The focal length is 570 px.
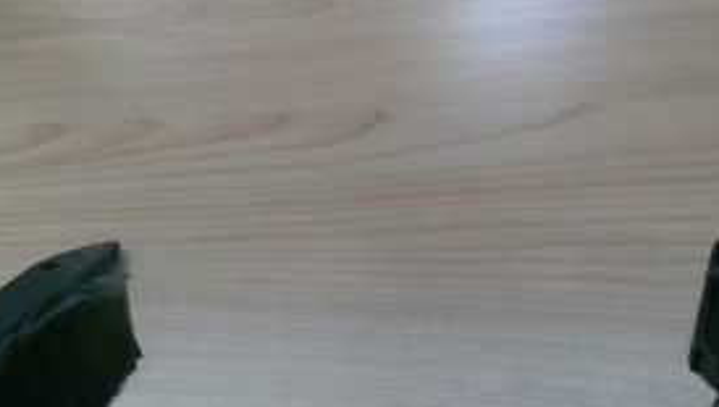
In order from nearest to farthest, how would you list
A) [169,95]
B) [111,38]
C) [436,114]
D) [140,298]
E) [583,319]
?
[583,319] < [140,298] < [436,114] < [169,95] < [111,38]

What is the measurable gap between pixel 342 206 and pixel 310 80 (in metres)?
0.055

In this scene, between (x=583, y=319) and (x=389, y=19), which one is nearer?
(x=583, y=319)

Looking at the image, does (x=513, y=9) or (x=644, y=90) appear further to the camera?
(x=513, y=9)

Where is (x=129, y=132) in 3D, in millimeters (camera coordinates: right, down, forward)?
(-81, -25, 203)

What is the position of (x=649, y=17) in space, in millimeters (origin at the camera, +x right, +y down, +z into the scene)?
(101, -65, 200)

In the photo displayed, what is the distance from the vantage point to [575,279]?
0.152 meters

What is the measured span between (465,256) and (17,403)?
0.392 feet

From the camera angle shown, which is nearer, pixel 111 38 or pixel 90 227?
pixel 90 227

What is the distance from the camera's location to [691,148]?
0.555 ft

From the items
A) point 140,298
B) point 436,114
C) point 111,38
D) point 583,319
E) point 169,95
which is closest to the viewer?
point 583,319

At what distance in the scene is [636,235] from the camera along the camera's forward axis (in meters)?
0.157

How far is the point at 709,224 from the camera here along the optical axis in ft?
0.510

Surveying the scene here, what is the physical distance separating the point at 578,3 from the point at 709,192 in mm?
86

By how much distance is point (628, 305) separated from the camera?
0.146 meters

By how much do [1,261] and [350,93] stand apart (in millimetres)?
126

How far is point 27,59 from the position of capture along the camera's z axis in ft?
0.764

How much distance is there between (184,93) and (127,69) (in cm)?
3.0

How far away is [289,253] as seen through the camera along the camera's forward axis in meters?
0.168

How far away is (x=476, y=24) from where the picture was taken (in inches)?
8.23

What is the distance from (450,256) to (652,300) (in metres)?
0.053

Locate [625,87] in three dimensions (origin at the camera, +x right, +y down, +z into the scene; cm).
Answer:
(8.6, -3.7, 18.5)

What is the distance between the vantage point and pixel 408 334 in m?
0.150
